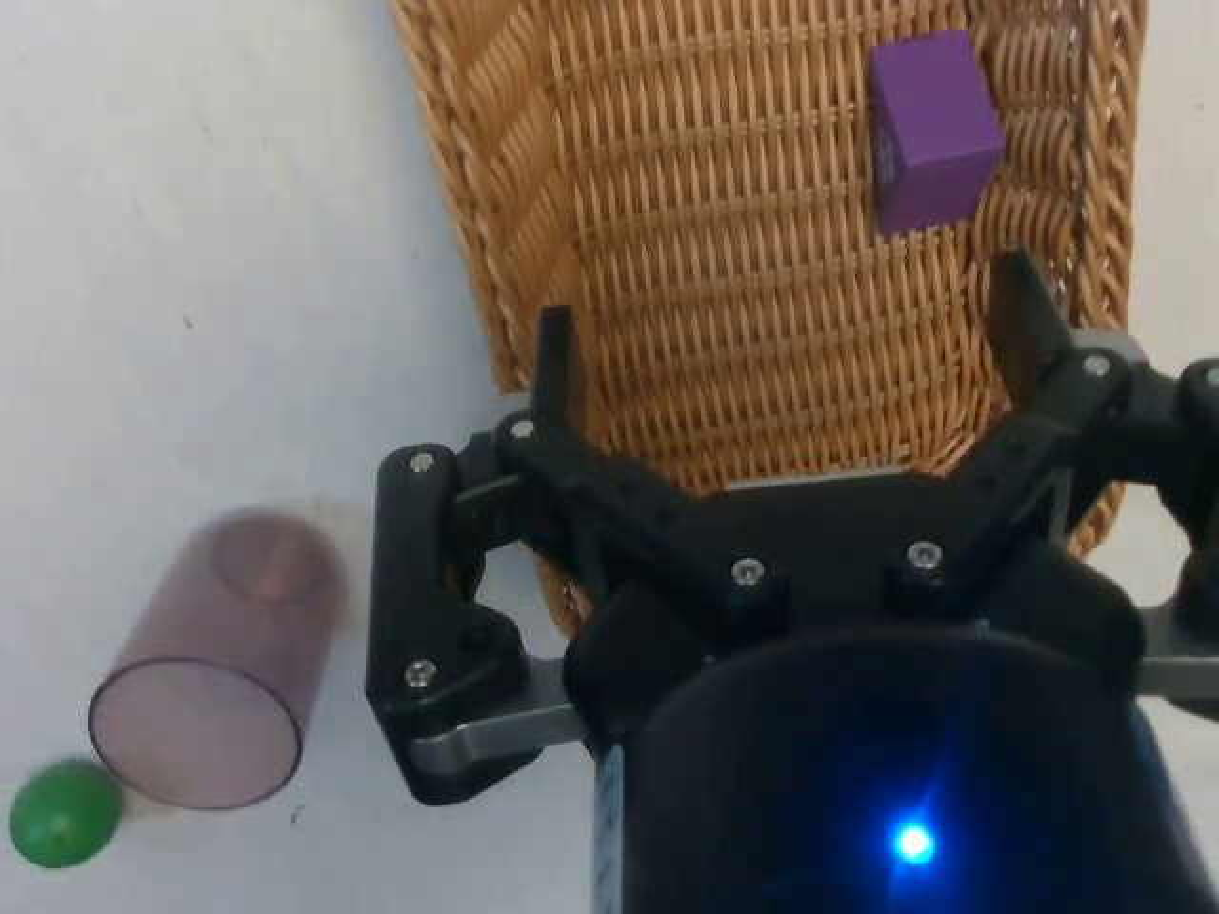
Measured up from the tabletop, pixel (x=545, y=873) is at 0.0 cm.
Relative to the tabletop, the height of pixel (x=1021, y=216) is 3.6 cm.
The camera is 38.1 cm above the tabletop.
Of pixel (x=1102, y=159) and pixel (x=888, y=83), pixel (x=888, y=83) is lower.
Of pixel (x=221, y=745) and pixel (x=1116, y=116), pixel (x=221, y=745) is higher.
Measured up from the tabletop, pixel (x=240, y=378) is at 0.0 cm.
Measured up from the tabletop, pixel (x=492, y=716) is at 27.4 cm.
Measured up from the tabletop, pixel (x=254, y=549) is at 2.6 cm.
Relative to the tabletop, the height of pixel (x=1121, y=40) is 6.0 cm.
